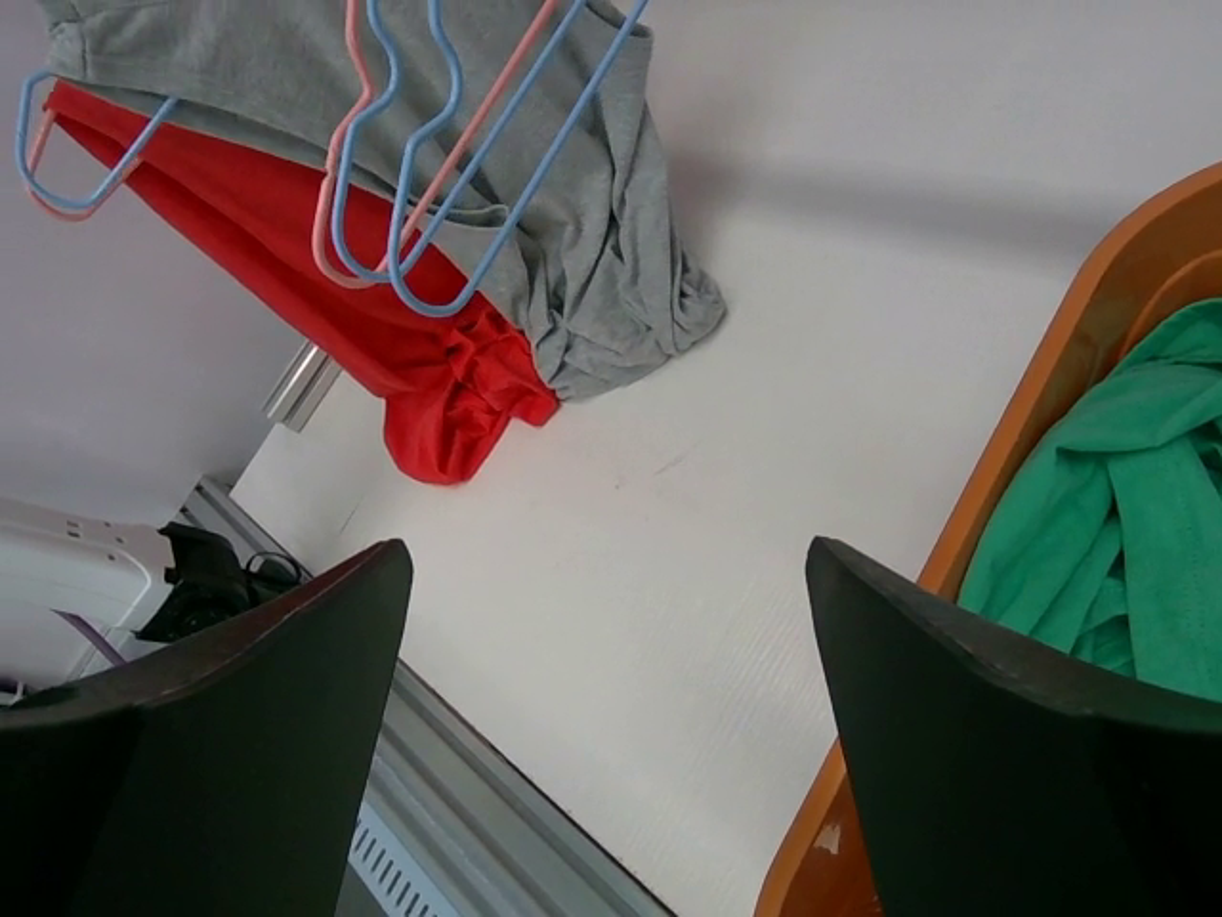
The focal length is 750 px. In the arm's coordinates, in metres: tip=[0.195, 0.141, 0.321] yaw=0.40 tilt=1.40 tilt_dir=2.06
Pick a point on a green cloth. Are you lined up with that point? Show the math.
Green cloth: pixel (1096, 562)
Where the gripper would land, going straight down: (902, 749)
Offset right in the picture ≈ 0.098 m
Offset up in the picture ≈ 0.040 m
Picture right, in the arm's axes = (cos(yaw), sin(yaw)) = (cos(0.40), sin(0.40)) = (0.921, 0.389)
Picture up, in the arm's axes = (-sin(yaw), cos(yaw)) = (-0.389, 0.921)
Move = offset right × picture right + offset up × picture up = 0.098 × (0.921, 0.389) + 0.040 × (-0.389, 0.921) = (0.075, 0.075) m
New position = tip + move = (0.195, 0.141) + (0.075, 0.075) = (0.270, 0.216) m
Length of the move = √(0.075² + 0.075²) = 0.106 m
Lined up (within 0.02 m)? 0.106 ≥ 0.02, so no
